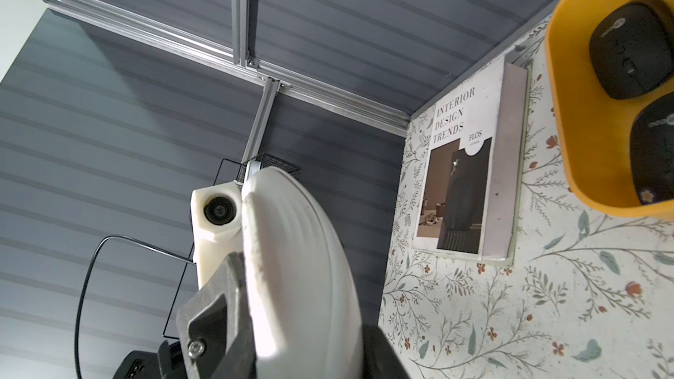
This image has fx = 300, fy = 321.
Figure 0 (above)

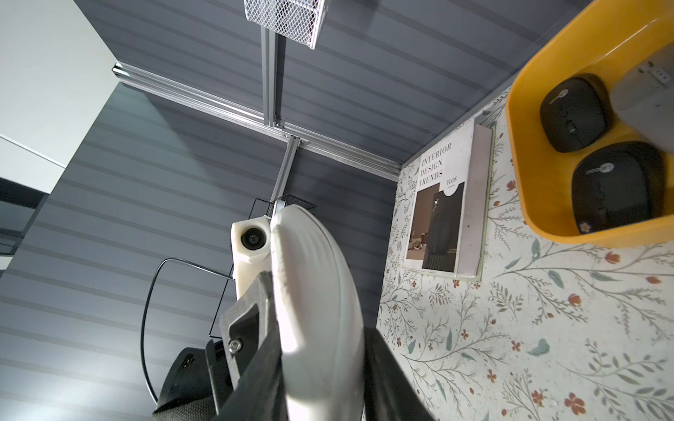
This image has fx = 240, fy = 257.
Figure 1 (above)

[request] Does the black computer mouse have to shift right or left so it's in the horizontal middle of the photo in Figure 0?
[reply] left
